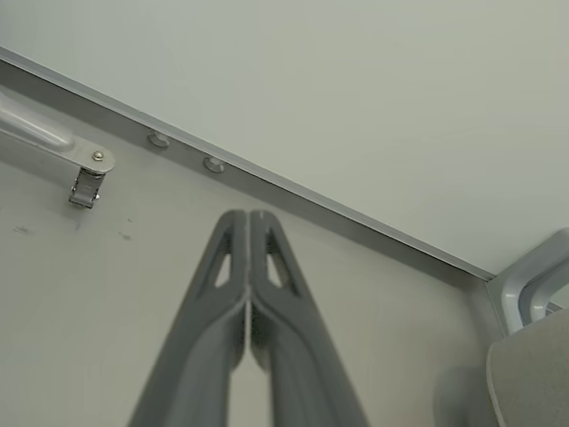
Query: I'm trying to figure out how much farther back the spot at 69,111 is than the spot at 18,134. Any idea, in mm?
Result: About 178 mm.
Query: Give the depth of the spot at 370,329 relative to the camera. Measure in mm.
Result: About 782 mm.
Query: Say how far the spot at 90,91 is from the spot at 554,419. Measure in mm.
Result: About 725 mm.
